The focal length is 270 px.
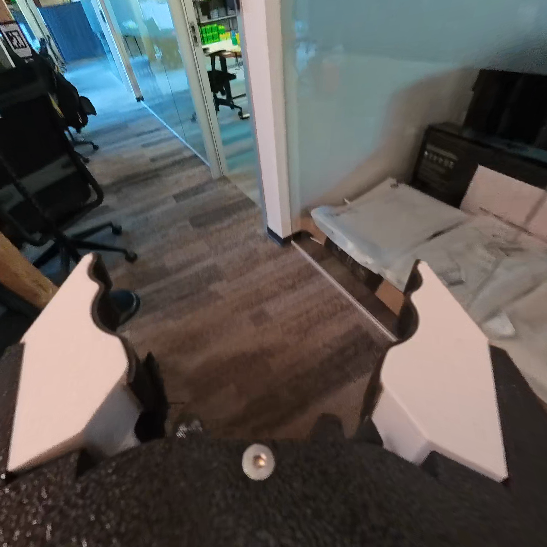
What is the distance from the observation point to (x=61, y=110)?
2693mm

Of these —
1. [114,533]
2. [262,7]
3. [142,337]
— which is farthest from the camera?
[142,337]

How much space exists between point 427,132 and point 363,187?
0.416 metres

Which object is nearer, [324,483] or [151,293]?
[324,483]

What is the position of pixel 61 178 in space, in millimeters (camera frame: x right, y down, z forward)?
(-1104, -493, 1328)

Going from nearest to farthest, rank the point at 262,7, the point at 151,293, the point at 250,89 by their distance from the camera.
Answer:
1. the point at 262,7
2. the point at 250,89
3. the point at 151,293

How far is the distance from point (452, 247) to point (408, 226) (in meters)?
0.223

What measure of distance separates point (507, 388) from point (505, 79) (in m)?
2.209

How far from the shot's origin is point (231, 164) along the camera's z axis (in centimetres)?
256.5

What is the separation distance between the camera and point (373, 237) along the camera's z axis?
1.303 m

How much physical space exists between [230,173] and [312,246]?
4.112 feet

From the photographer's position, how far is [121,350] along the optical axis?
7.3 cm

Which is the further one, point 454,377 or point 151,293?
point 151,293

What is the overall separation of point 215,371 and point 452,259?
108.0cm

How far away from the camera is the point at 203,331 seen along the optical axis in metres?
1.294

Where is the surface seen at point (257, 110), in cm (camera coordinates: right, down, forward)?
(-8.3, -74.5, 123.0)

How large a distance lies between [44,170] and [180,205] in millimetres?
952

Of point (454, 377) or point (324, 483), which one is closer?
point (324, 483)

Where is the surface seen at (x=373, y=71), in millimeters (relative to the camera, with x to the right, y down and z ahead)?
(443, -914, 1260)

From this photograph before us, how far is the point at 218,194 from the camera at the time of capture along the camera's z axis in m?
2.189

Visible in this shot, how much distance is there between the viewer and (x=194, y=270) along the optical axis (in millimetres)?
1589

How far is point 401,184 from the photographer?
164.4 cm

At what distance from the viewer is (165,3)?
1.746 m
